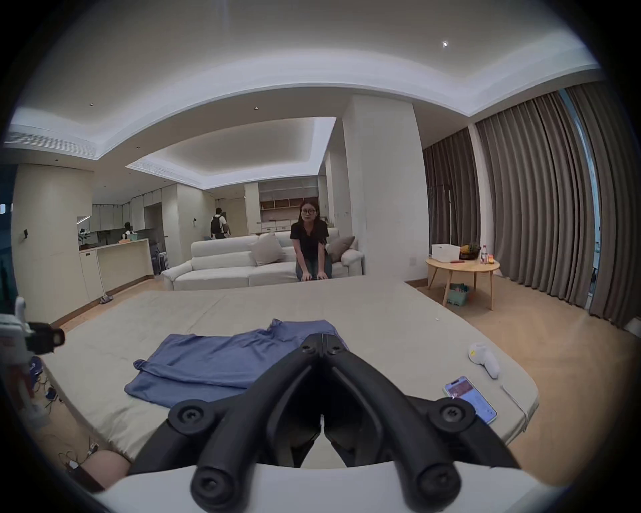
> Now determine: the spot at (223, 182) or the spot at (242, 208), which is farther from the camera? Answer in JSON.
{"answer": "spot at (242, 208)"}
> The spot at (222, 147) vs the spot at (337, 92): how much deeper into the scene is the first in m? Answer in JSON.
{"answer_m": 1.51}
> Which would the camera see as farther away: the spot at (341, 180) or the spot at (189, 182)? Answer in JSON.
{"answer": "spot at (189, 182)"}
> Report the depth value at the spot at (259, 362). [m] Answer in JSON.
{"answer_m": 0.47}
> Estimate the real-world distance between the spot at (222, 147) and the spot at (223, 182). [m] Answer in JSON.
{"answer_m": 2.34}
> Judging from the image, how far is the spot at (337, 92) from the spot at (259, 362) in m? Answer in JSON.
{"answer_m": 2.48}
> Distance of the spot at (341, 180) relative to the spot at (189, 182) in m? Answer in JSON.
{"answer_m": 4.27}
